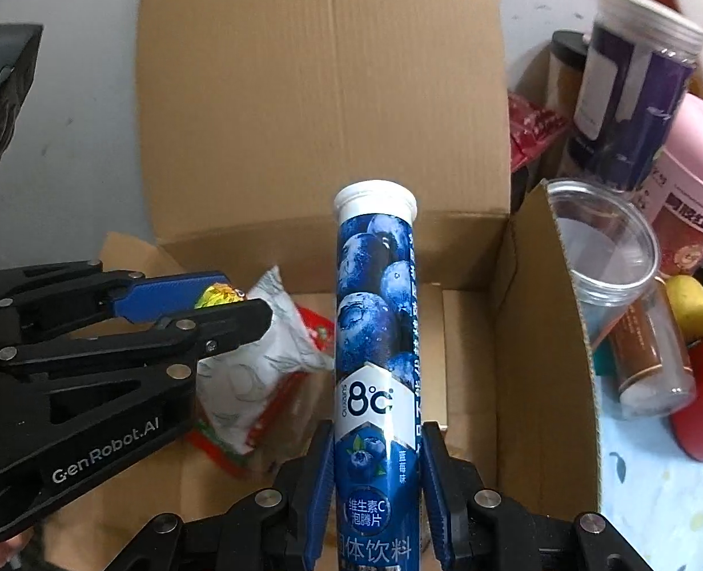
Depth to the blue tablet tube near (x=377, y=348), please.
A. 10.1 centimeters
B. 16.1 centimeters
A
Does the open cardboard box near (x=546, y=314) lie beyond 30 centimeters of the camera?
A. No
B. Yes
A
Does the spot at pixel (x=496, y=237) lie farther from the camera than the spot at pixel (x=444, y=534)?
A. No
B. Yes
B
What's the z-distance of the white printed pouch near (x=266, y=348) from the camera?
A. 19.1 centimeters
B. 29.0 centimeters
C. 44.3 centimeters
A
